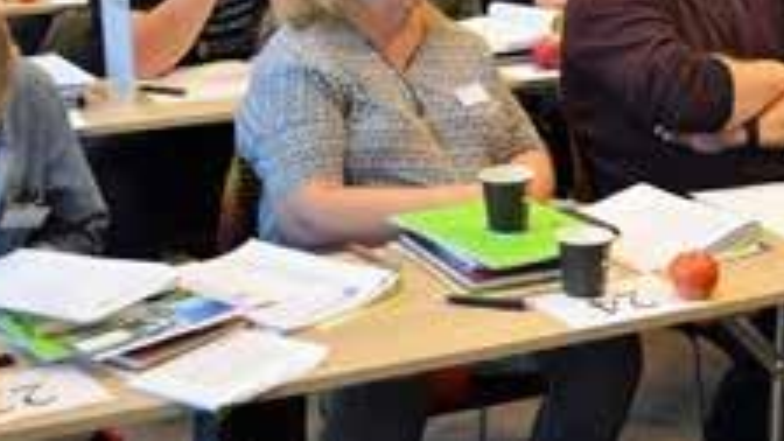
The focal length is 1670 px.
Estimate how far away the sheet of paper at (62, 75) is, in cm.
346.8
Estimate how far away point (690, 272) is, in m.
2.30
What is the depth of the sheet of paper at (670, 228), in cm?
255.5
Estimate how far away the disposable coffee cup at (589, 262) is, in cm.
228.7
